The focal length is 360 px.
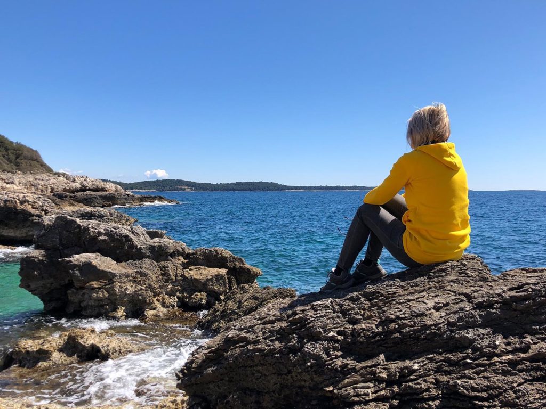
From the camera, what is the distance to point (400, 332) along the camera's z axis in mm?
3881

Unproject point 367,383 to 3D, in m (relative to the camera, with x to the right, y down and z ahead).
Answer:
(0.97, 1.84, 3.70)

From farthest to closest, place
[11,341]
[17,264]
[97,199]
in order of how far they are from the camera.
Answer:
[97,199] > [17,264] > [11,341]

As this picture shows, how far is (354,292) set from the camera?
4.46m

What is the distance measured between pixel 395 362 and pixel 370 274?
1.38 meters

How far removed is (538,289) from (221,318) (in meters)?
6.48

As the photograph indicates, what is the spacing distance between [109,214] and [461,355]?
2358 cm

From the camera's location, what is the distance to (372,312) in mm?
4113

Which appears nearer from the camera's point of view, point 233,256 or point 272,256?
point 233,256

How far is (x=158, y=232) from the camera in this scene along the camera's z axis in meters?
15.8

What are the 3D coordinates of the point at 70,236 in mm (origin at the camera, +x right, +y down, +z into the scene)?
(-6354, 994, 11266)

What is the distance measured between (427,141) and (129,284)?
28.8ft

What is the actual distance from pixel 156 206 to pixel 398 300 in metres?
73.1

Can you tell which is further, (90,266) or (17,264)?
(17,264)

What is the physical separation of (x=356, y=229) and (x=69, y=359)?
6200 millimetres

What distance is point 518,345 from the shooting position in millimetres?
3623

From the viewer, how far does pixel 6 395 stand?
5852 mm

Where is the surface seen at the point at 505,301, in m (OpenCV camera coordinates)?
(2.49, 1.04, 3.85)

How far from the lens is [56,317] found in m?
10.1

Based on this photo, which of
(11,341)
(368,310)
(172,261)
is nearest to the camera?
(368,310)

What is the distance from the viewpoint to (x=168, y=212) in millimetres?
57188

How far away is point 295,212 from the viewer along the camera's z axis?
2285 inches

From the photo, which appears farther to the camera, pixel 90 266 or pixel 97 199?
pixel 97 199
